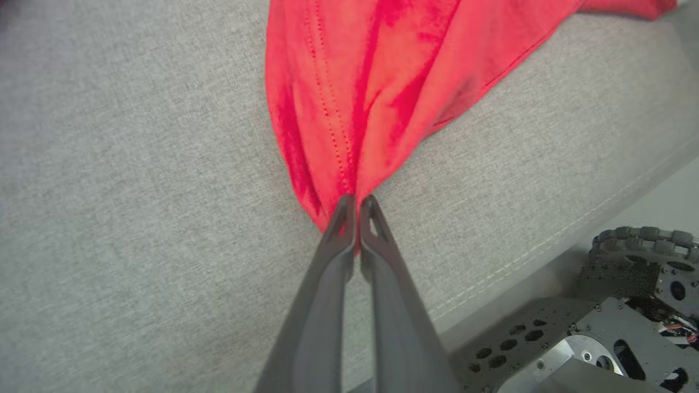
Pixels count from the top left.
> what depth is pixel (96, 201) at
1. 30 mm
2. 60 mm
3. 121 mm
3
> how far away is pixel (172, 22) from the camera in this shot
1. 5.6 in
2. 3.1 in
1
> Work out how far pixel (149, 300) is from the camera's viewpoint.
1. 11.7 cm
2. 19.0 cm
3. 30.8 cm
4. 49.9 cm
1
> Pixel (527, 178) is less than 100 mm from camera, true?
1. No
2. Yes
1
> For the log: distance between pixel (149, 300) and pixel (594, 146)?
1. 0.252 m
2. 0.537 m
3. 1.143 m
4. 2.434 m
1
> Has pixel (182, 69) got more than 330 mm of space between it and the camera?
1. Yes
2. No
2
